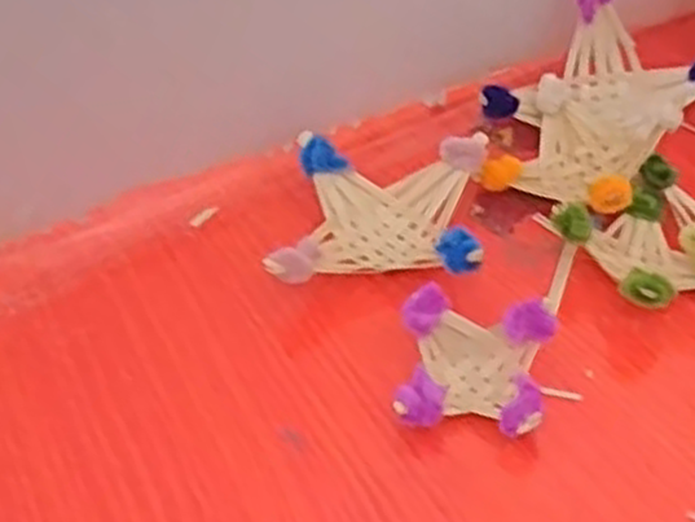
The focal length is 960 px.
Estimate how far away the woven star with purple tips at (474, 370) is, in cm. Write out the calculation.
Edges: (402, 306), (556, 329)
Real span: about 5.8 cm
Span in pixels = sqrt((556 - 402)^2 + (329 - 306)^2) = 156 px
Distance from the camera = focal length * real span / span in pixels = 960 * 5.8 / 156 = 35.7 cm
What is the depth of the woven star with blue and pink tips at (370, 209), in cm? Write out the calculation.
Edges: (265, 268), (486, 137)
Real span: about 11.0 cm
Span in pixels = sqrt((486 - 265)^2 + (268 - 137)^2) = 257 px
Distance from the camera = focal length * real span / span in pixels = 960 * 11.0 / 257 = 41.1 cm
